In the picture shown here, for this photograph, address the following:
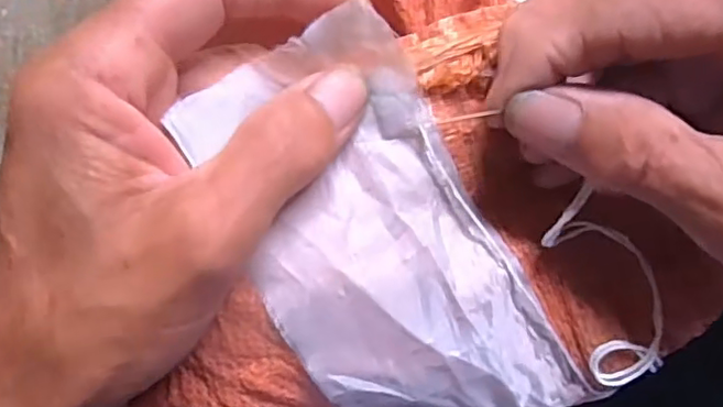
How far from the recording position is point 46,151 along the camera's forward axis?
0.523 feet

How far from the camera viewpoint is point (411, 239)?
19.2 cm

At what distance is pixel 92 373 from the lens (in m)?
0.162

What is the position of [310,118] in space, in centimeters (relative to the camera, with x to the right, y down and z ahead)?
(-1.3, -2.3, 17.7)

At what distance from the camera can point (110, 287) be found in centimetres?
15.7

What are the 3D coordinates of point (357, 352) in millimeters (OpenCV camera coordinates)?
(-1, 44, 194)

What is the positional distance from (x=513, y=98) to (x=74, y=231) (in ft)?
0.369

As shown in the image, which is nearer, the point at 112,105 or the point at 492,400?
the point at 112,105

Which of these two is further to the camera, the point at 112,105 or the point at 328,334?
the point at 328,334

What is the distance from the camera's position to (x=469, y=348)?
7.67 inches

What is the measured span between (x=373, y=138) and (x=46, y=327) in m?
0.099

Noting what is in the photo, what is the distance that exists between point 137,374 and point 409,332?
7.5 cm

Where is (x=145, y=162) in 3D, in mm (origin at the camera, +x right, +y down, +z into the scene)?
(-55, -10, 168)

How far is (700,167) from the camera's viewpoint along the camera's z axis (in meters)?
0.154

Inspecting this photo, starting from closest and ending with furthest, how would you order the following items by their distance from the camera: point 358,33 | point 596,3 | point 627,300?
point 596,3
point 358,33
point 627,300

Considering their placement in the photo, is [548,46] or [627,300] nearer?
[548,46]

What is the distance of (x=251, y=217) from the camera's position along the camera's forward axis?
0.536 feet

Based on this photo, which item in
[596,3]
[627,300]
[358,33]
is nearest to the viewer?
[596,3]

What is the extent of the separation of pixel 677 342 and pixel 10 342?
189 mm

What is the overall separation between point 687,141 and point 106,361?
0.494 ft

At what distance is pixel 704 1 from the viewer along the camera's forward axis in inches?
5.64

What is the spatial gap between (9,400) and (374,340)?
9.7 centimetres

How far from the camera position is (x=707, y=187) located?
15.3 centimetres
